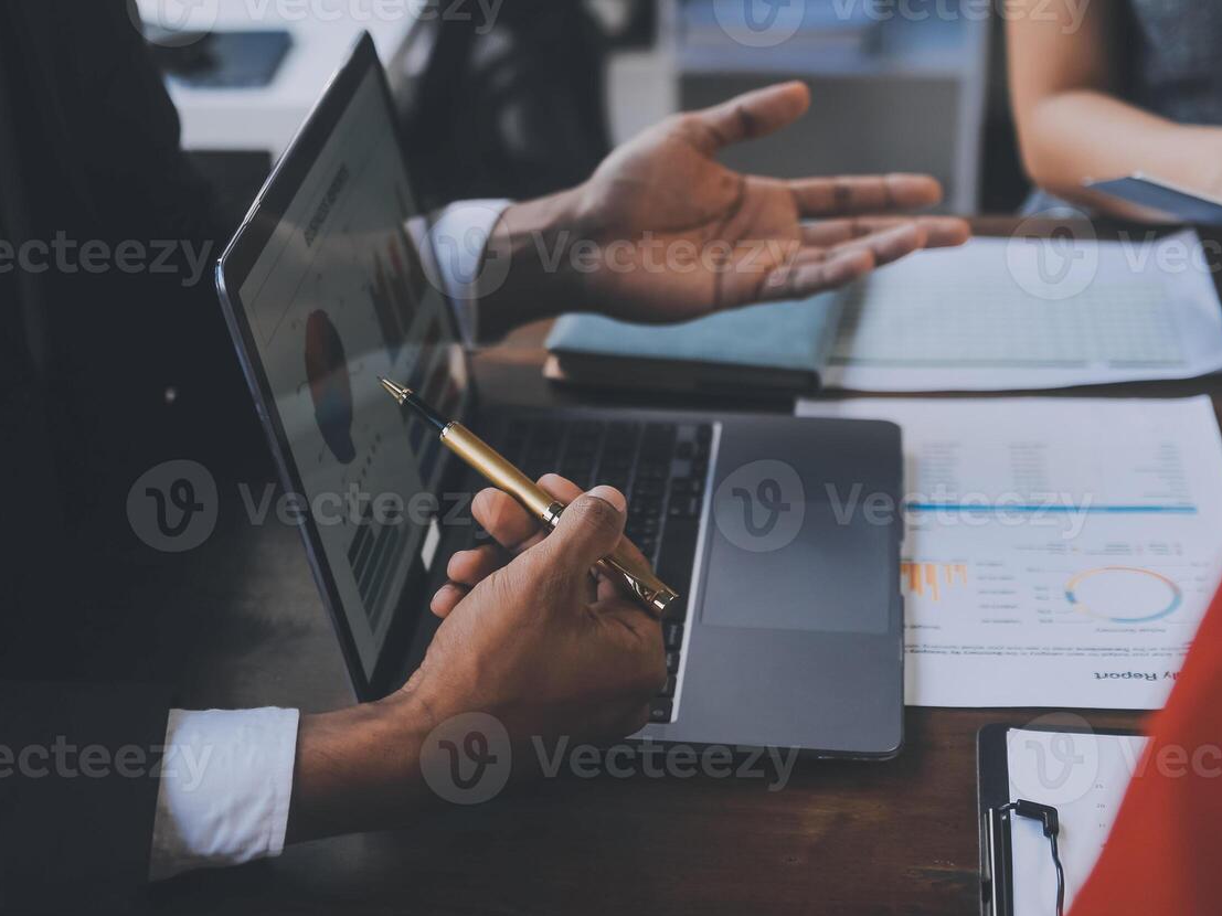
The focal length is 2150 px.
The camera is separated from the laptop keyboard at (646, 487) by one hundred one centimetres.
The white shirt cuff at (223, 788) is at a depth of eighty-three centimetres.
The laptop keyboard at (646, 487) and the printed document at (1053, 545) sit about nineteen centimetres from each other.
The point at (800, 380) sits one hundred eight centimetres from the camera.
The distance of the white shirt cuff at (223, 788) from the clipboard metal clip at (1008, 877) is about thirty centimetres.
